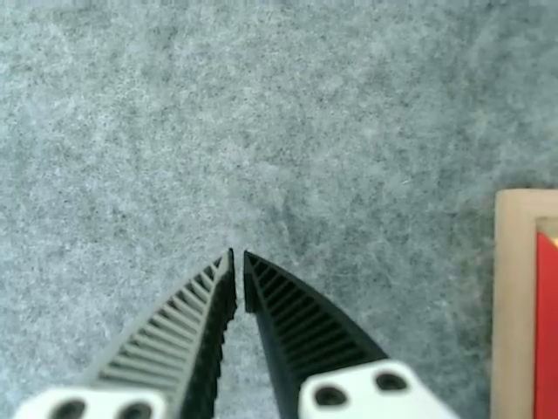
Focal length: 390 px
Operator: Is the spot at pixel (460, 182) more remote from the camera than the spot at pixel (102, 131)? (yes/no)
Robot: No
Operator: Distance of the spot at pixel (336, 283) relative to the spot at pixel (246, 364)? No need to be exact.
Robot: 49 mm
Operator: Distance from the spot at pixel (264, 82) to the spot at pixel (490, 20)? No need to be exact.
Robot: 90 mm
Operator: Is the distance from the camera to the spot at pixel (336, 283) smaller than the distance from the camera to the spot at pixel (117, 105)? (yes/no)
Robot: Yes
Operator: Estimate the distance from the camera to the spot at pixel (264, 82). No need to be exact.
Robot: 166 mm
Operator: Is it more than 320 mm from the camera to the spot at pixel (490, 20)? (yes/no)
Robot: No
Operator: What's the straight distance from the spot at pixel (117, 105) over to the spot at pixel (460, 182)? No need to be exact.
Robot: 149 mm
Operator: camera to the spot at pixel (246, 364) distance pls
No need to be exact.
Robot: 157 mm
